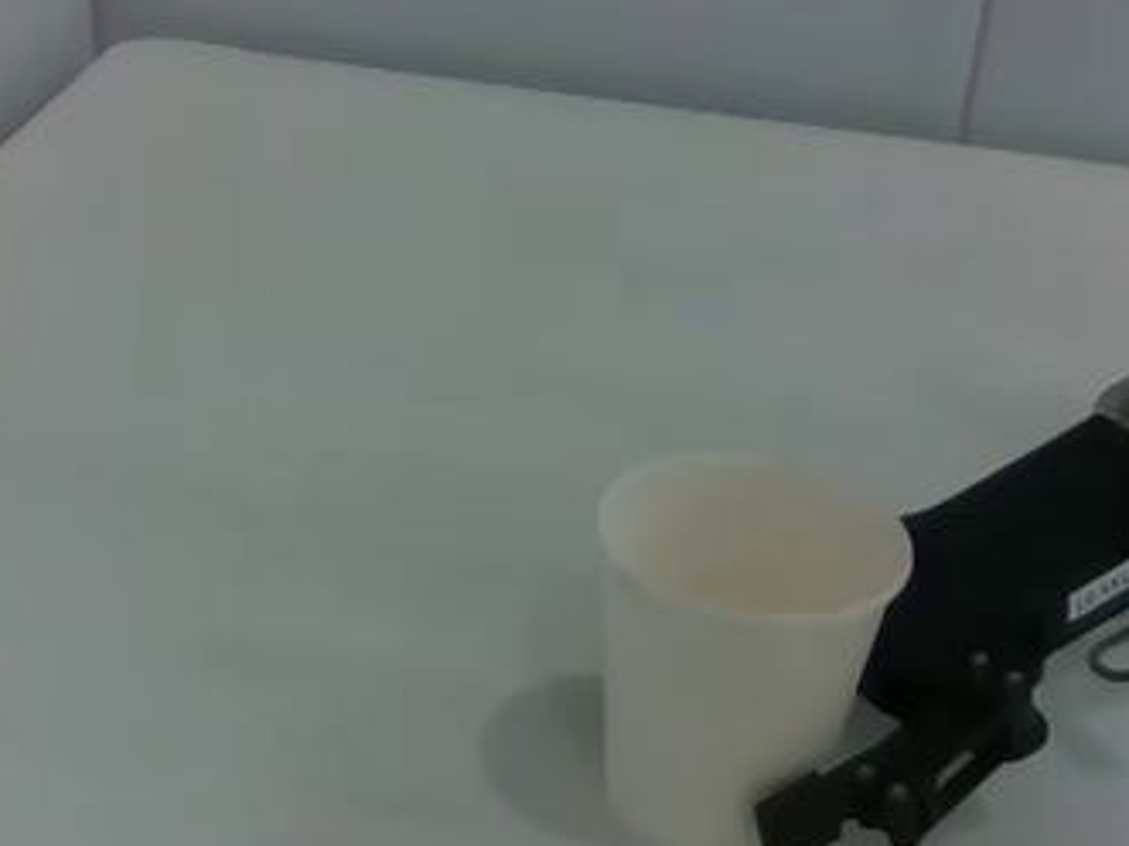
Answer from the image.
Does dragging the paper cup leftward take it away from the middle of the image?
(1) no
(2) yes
(1)
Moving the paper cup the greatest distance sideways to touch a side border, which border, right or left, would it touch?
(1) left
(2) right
(1)
